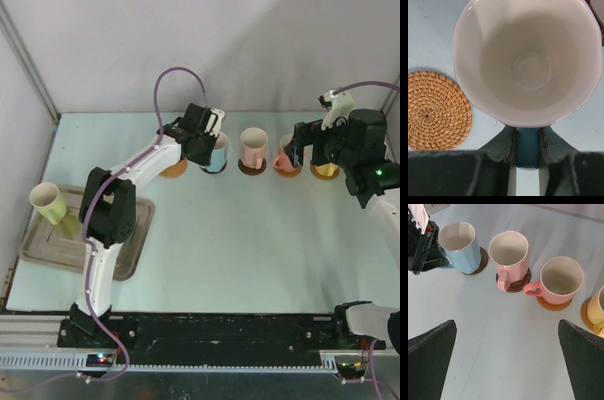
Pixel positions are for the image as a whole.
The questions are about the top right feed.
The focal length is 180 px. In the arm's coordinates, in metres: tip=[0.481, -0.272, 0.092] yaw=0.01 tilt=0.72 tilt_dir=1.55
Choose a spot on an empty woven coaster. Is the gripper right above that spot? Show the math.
Empty woven coaster: at (427, 110)
Spot straight below the gripper: (529, 104)
Offset right in the image ≈ -0.127 m
Offset up in the image ≈ -0.006 m
Image right, in the arm's axes = (cos(yaw), sin(yaw)) = (cos(0.01), sin(0.01)) = (1.000, 0.010)
Image up, in the arm's axes = (-sin(yaw), cos(yaw)) = (-0.010, 1.000)
Move = offset right · image right + offset up · image up = -0.127 · (1.000, 0.010) + (-0.006) · (-0.010, 1.000) = (-0.127, -0.007) m
Target = tip + move = (0.481, -0.272) + (-0.127, -0.007) = (0.354, -0.279) m
Length of the move = √((-0.127)² + (-0.007)²) = 0.127 m
Lined up (within 0.02 m)? 0.127 ≥ 0.02, so no
